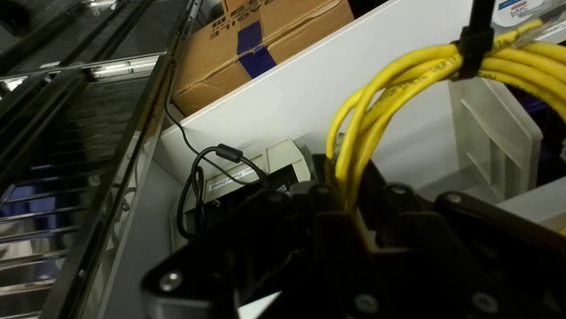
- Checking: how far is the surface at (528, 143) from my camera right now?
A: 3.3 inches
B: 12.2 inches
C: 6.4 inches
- B: 12.2 inches
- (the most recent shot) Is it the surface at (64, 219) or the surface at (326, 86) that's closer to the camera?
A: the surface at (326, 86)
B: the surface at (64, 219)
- B: the surface at (64, 219)
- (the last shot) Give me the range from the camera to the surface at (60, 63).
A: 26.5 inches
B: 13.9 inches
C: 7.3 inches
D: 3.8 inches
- A: 26.5 inches
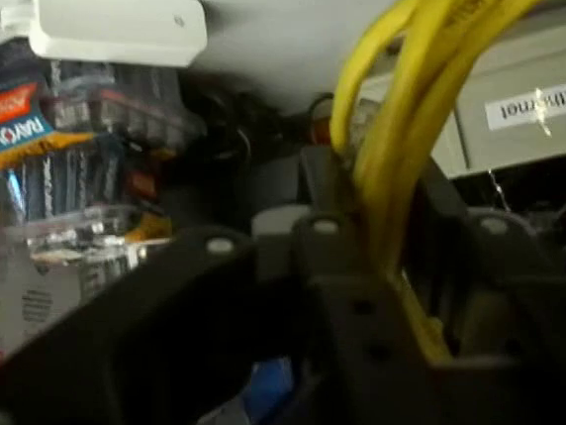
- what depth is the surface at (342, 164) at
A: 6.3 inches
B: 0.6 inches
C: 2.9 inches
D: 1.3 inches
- A: 6.3 inches
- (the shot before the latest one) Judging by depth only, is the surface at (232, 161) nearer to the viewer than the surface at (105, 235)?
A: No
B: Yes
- A: No
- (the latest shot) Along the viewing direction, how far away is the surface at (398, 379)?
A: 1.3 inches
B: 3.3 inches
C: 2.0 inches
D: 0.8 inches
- B: 3.3 inches
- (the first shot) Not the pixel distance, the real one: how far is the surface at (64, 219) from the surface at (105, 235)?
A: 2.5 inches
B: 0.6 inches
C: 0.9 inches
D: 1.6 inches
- A: 2.5 inches
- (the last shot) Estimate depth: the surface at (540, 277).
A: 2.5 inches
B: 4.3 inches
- B: 4.3 inches
